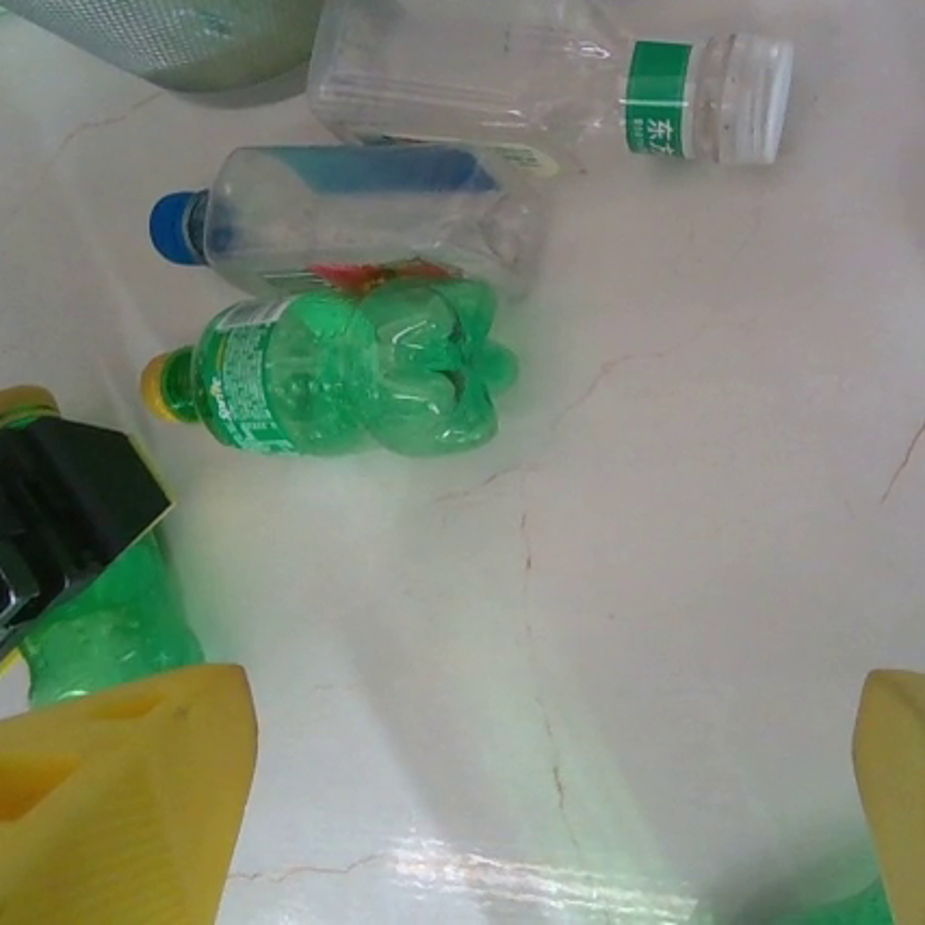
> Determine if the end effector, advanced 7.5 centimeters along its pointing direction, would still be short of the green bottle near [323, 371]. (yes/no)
Yes
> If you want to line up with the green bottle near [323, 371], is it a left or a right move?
Left
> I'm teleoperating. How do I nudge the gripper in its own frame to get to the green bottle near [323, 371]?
7.6 centimeters left, 4.5 centimeters down and 18.8 centimeters forward
